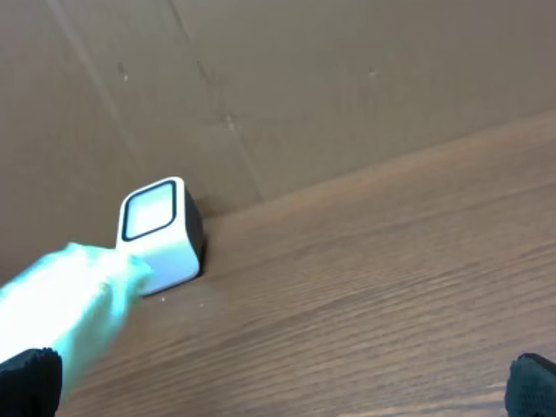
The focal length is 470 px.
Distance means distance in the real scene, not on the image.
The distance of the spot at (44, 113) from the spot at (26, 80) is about 4.7 centimeters.
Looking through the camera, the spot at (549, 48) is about 51.8 centimeters away.
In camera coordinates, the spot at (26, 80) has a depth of 62.2 centimeters.
